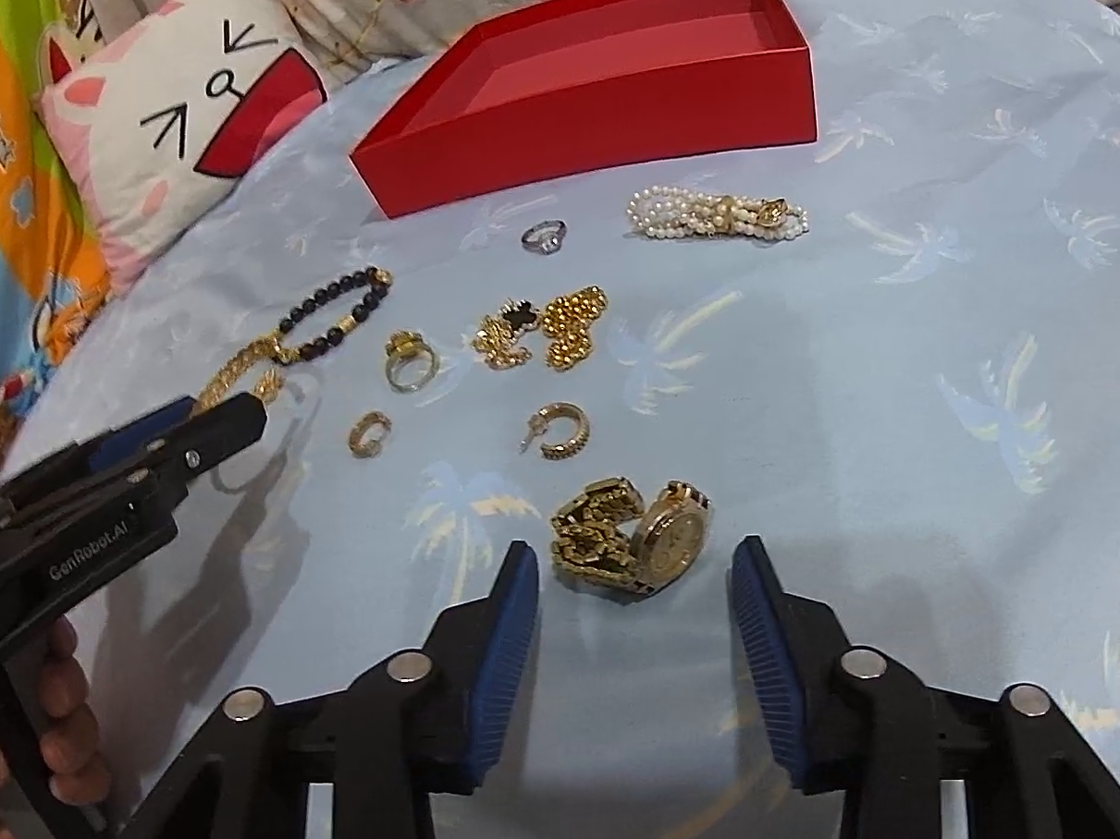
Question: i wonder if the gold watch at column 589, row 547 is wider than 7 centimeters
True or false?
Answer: False.

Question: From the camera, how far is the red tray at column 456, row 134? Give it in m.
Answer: Approx. 0.249 meters.

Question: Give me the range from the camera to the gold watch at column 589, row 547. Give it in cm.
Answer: Approx. 13.4 centimeters.

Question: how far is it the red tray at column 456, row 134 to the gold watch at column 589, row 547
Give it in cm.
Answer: Approx. 22.0 centimeters.

